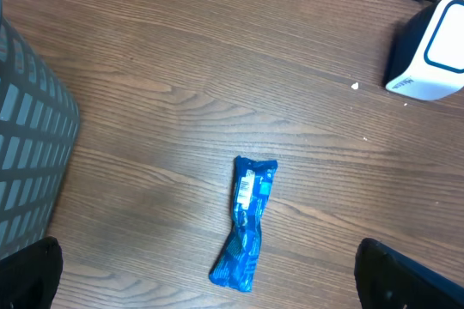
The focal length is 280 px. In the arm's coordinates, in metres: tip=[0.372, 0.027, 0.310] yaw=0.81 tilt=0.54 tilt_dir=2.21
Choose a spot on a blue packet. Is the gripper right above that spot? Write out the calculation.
Blue packet: pixel (233, 271)
Going straight down, the gripper lands at: (181, 193)
Offset right in the image ≈ 0.071 m
Offset up in the image ≈ -0.105 m
Image right, in the arm's axes = (cos(yaw), sin(yaw)) = (cos(0.81), sin(0.81)) = (0.689, 0.724)
Image up, in the arm's axes = (-sin(yaw), cos(yaw)) = (-0.724, 0.689)
Move = offset right × image right + offset up × image up = 0.071 × (0.689, 0.724) + (-0.105) × (-0.724, 0.689) = (0.125, -0.021) m
Goal = tip + move = (0.372, 0.027) + (0.125, -0.021) = (0.497, 0.006) m
Length of the move = √(0.125² + (-0.021)²) = 0.127 m
Lined up (within 0.02 m)? 0.127 ≥ 0.02, so no
